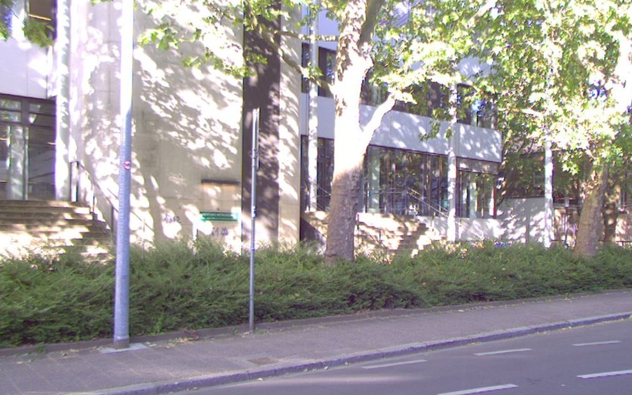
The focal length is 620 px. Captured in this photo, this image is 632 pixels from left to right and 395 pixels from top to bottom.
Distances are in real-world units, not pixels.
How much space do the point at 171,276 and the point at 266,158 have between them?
10.2 metres

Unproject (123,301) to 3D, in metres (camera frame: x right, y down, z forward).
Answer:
(-2.46, 1.28, 7.96)

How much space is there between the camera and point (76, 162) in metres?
16.7

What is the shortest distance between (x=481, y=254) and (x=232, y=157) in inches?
304

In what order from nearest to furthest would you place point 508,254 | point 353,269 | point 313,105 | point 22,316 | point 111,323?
point 22,316
point 111,323
point 353,269
point 508,254
point 313,105

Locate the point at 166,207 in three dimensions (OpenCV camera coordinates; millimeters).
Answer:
(-4095, 262, 17212)

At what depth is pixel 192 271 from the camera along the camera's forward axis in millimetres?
10018

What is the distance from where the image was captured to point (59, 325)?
7.81 metres

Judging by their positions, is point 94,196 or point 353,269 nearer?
point 353,269

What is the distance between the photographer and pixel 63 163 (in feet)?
54.3

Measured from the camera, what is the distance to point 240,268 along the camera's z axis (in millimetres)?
10595

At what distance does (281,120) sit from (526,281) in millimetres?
9142

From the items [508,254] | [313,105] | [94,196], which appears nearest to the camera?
[508,254]

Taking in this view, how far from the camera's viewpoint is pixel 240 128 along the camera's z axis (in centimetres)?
1872

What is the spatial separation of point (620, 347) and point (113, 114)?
13.4 metres

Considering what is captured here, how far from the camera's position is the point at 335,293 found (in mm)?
10491

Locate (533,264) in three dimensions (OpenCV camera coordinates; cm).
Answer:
(530, 158, 1495)

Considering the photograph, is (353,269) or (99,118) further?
(99,118)

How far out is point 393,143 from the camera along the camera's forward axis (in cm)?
2938

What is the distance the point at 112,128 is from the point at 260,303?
30.1 ft

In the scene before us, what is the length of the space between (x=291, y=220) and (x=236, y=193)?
2.17 meters

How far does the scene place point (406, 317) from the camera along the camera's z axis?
35.6ft
